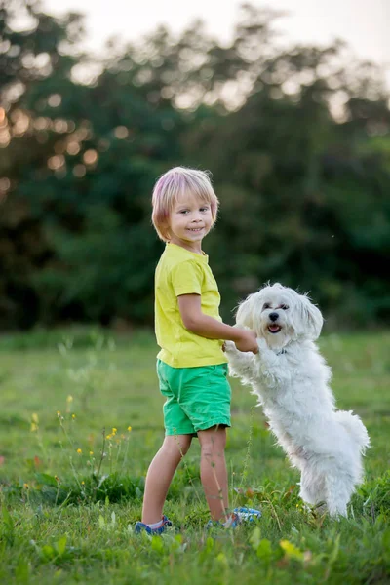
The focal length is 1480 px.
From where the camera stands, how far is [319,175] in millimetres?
45312

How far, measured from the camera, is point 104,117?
150ft

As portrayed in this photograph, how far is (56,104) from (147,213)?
4.37 metres

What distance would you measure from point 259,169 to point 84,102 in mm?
6182

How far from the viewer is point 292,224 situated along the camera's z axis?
43187 millimetres

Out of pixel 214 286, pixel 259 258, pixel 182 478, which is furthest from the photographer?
pixel 259 258

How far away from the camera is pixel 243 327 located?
27.3ft

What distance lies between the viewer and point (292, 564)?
5957 millimetres

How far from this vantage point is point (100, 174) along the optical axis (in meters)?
47.0

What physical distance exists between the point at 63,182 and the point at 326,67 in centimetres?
905

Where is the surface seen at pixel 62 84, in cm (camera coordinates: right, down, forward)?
(-397, -625, 4444)

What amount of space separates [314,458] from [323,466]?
113 mm

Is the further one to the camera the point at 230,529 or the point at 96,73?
the point at 96,73

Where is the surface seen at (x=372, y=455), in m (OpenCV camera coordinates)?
(1.32, 1.21, 10.95)

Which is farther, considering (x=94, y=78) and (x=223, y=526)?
(x=94, y=78)

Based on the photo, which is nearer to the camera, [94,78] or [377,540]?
[377,540]

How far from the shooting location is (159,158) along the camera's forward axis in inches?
1880

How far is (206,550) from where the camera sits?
6273 mm

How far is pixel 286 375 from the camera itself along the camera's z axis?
798cm

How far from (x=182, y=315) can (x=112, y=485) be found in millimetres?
2081

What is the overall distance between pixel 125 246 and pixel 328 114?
7549 mm

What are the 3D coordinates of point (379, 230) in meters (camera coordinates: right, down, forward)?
(5.88, -1.97, 47.09)

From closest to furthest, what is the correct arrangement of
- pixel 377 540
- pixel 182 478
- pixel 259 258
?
pixel 377 540, pixel 182 478, pixel 259 258
